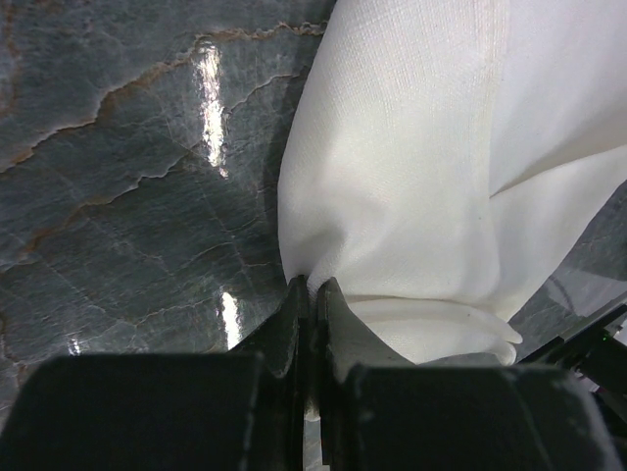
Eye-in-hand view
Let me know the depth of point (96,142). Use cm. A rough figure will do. It's 10 centimetres away.
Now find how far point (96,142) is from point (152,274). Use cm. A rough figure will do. That's roughly 4 centimetres.
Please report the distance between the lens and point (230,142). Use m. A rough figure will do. Estimated at 0.11 metres.
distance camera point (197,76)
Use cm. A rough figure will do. Maybe 10 centimetres.
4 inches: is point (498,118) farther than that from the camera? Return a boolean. true
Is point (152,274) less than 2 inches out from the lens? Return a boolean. false
